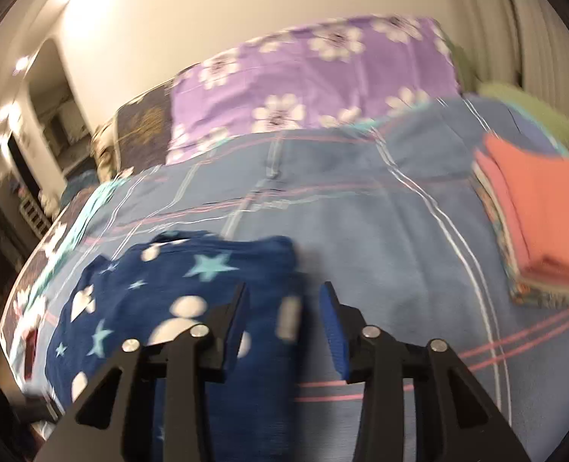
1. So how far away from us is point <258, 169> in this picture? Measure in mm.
599
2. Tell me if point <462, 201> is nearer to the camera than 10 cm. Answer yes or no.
No.
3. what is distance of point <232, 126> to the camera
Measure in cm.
97.4
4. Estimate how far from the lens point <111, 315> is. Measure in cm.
20.0
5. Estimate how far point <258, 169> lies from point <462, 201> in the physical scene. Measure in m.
0.486
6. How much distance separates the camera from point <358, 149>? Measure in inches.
24.0
